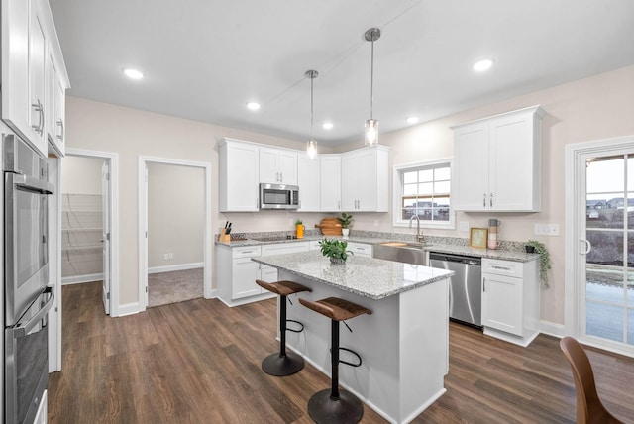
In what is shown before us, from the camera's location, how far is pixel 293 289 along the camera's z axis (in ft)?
8.12

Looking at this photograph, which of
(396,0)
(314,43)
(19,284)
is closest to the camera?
(19,284)

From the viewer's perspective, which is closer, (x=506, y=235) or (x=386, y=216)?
(x=506, y=235)

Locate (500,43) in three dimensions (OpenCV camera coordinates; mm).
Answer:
(1493, -1373, 2361)

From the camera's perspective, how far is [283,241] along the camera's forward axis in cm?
466

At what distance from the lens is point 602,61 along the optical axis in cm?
268

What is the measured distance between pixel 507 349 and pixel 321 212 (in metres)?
3.71

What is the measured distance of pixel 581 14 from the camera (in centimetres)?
203

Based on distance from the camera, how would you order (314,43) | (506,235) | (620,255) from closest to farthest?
(314,43)
(620,255)
(506,235)

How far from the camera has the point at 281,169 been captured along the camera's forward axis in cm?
495

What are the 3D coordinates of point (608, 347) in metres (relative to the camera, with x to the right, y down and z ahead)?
(2.89, 1.34, 2.88)

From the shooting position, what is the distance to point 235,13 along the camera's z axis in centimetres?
205

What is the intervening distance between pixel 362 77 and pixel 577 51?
1835 mm

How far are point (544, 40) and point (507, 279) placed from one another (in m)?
2.21

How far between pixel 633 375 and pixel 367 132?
3008 millimetres

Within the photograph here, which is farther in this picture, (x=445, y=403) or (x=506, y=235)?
(x=506, y=235)

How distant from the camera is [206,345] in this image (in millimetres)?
2992

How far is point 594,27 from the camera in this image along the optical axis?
85.7 inches

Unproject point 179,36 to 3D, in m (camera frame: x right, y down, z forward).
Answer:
(-1.09, -1.39, 2.30)

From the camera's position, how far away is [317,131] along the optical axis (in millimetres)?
4957

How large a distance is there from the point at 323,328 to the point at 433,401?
0.95 m

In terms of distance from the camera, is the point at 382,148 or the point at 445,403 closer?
the point at 445,403

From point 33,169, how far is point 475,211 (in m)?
4.07
